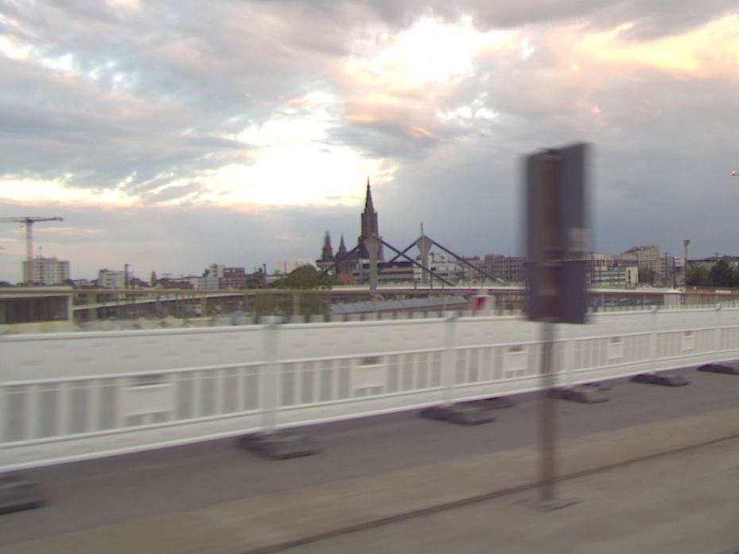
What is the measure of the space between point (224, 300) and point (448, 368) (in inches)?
338

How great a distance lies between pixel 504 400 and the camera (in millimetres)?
9088

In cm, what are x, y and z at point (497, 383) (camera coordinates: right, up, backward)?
(147, -118, -895)

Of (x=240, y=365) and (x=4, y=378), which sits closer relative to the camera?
(x=4, y=378)

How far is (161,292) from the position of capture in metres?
15.5

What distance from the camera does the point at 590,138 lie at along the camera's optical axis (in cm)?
400

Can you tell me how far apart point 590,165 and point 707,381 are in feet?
26.7

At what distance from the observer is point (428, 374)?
27.1ft

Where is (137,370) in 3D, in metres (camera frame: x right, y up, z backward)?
(-1.73, -0.69, -6.35)

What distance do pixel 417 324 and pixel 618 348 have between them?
3.83 meters

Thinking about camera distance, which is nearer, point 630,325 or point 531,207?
point 531,207

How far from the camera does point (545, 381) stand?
949 centimetres

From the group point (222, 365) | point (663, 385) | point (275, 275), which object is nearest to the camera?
point (222, 365)

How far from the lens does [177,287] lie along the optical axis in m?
15.7

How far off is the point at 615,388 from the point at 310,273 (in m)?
54.6

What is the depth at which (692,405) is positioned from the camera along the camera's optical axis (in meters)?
8.83

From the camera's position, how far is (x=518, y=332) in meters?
9.14

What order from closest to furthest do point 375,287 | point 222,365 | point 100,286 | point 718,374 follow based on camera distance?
point 222,365 < point 718,374 < point 100,286 < point 375,287

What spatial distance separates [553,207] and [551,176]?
0.16 metres

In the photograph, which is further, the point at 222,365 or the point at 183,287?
the point at 183,287

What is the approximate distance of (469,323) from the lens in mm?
16065

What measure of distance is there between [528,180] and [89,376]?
3.59 metres

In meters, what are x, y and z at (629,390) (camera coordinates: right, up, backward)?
(3.47, -1.47, -10.15)
